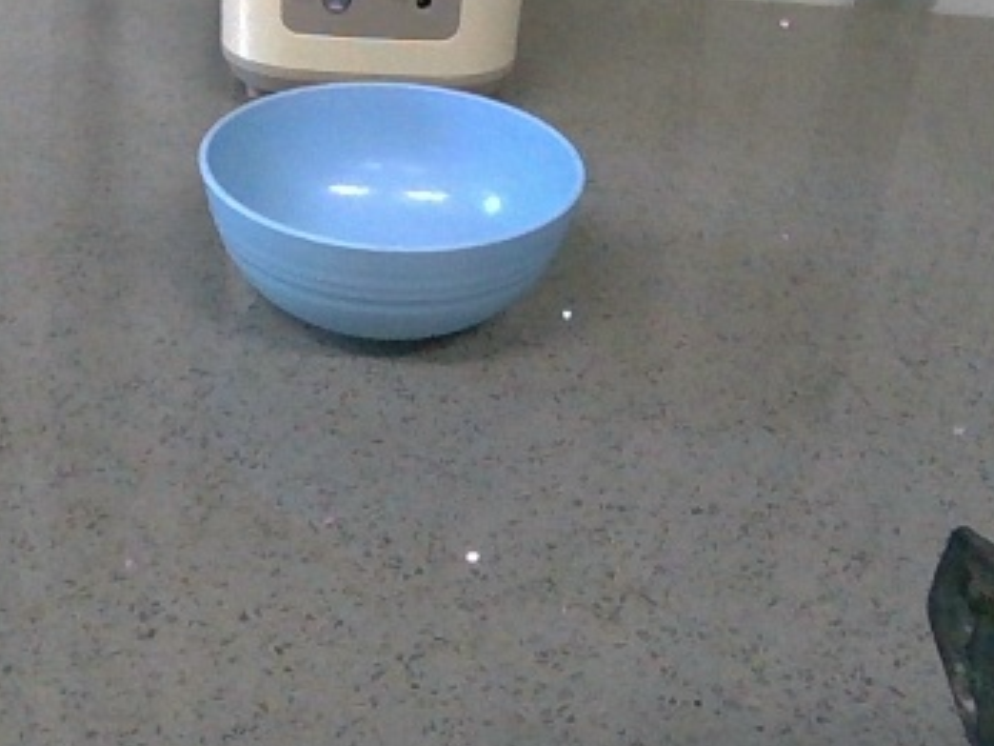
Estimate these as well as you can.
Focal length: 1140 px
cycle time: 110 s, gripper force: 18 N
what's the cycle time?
110 s

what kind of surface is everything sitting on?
A grey speckled countertop.

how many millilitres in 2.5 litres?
2500 mL

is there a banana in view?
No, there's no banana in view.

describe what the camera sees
A light blue bowl sits on a speckled grey counter in front of a cream-coloured appliance base, with a dark object partly in view at the lower right.

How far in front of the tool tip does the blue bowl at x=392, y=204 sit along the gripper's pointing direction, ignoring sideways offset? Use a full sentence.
Ignoring sideways offset, the blue bowl at x=392, y=204 is ahead of the fingertips along the tool axis by 354 mm.

